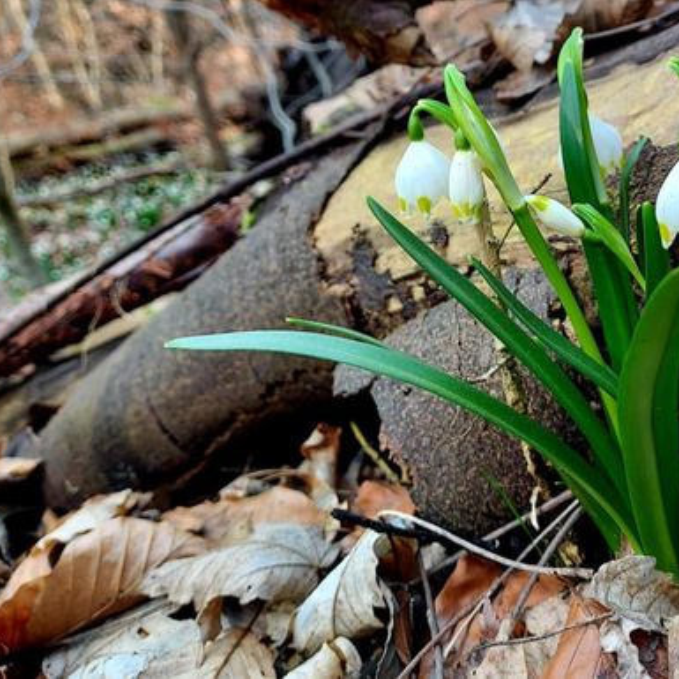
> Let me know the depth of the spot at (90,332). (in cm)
50.0 cm
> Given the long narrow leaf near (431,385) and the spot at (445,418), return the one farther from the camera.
the spot at (445,418)
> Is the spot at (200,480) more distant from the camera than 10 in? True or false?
true
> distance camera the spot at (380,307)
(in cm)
36.1 cm
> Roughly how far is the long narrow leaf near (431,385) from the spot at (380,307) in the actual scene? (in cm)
11.9 cm
